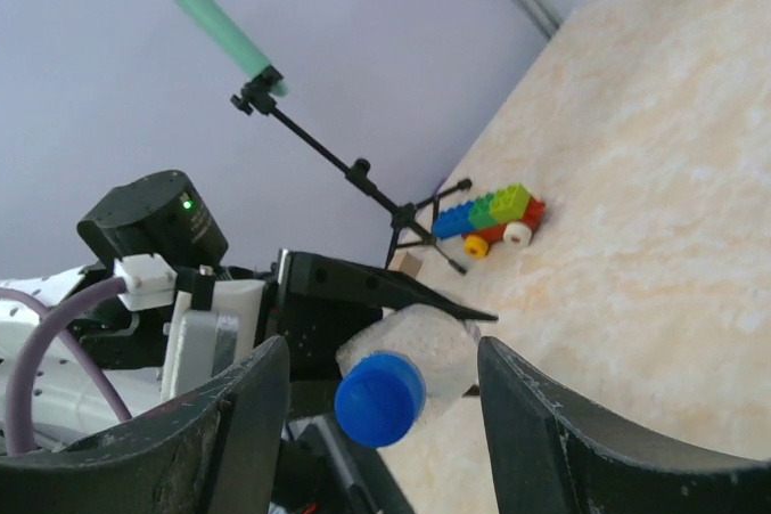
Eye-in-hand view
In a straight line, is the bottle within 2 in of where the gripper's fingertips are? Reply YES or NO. YES
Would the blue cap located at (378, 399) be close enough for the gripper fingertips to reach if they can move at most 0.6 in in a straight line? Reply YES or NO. NO
